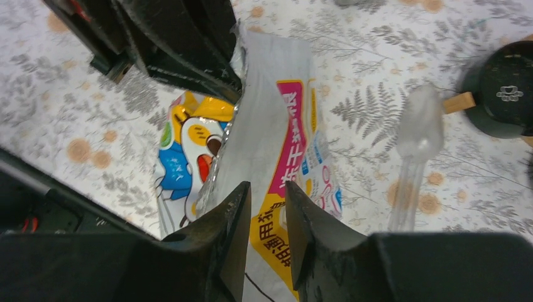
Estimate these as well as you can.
Centering the tool tip on the translucent plastic scoop calls for a sideways translation of 0.218 metres right.
For the fingertips to be even with the translucent plastic scoop, the arm must advance 0.191 metres.
